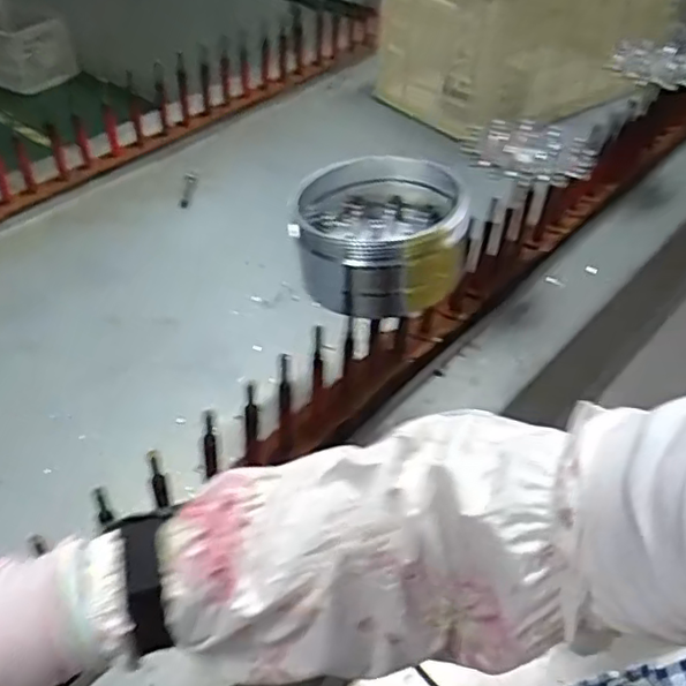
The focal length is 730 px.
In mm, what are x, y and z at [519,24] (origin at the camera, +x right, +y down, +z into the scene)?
(243, -444, 1077)

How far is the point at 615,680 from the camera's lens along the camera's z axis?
273mm

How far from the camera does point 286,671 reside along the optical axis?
0.37 metres

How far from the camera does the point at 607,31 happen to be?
1222 millimetres

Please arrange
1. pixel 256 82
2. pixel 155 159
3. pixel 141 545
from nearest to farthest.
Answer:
pixel 141 545 < pixel 155 159 < pixel 256 82

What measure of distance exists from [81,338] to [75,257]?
15.3cm

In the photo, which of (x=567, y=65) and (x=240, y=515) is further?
(x=567, y=65)

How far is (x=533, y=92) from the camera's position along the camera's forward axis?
122.7cm

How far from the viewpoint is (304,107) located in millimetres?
1274

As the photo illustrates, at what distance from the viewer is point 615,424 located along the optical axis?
1.116 feet

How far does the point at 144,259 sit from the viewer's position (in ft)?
3.31

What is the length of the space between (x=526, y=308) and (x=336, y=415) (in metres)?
0.32

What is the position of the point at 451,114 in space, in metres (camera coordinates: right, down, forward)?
(0.169, -0.363, 1.208)

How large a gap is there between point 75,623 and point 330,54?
124.6 cm

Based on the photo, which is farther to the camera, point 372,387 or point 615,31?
point 615,31

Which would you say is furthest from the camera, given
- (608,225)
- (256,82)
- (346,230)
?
(256,82)

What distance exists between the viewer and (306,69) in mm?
1372

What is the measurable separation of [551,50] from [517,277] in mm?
420

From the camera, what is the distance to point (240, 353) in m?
0.89

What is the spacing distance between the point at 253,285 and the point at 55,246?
0.29 meters

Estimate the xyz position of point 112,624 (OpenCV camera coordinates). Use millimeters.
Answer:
(-114, 139, 344)

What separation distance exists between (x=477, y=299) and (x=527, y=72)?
18.07 inches

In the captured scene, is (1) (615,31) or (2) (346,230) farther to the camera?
(1) (615,31)
